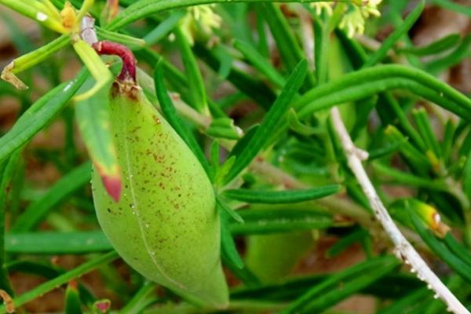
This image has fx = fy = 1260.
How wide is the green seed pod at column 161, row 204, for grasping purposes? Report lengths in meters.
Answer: My estimate is 0.032 meters.
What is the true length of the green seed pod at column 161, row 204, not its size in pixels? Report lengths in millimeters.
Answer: Approximately 64 millimeters.
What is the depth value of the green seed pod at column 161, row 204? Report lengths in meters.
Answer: It's about 0.341 meters away.
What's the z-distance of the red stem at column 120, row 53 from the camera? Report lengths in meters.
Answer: It's about 0.314 meters away.
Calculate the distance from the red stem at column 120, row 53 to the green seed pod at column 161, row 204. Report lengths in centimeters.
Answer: Approximately 4.8 centimeters.
